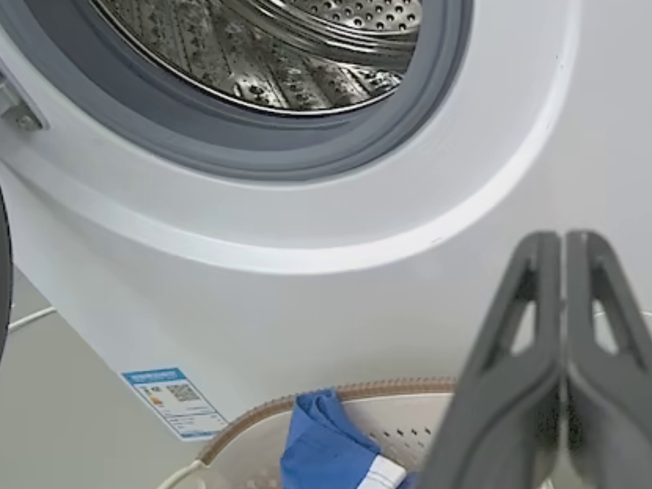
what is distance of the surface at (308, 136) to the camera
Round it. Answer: Approximately 63 centimetres
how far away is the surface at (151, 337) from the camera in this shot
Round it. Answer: Approximately 80 centimetres
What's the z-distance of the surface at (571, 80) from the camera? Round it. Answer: Approximately 48 centimetres
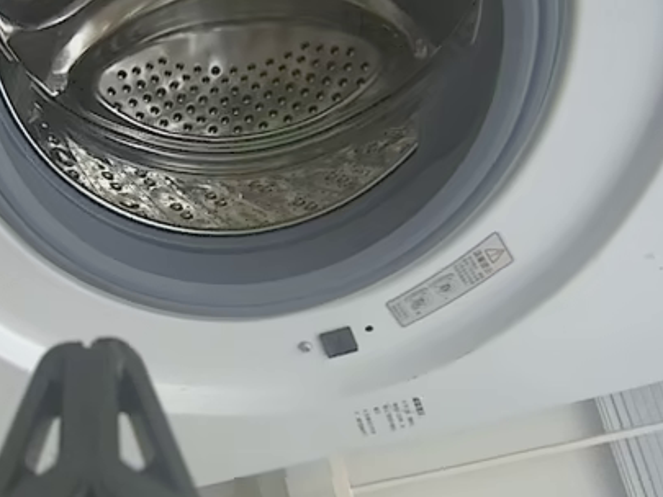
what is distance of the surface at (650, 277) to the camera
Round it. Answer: Approximately 55 centimetres
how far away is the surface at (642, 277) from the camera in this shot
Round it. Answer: Approximately 55 centimetres
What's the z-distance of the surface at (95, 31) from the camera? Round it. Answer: Approximately 81 centimetres
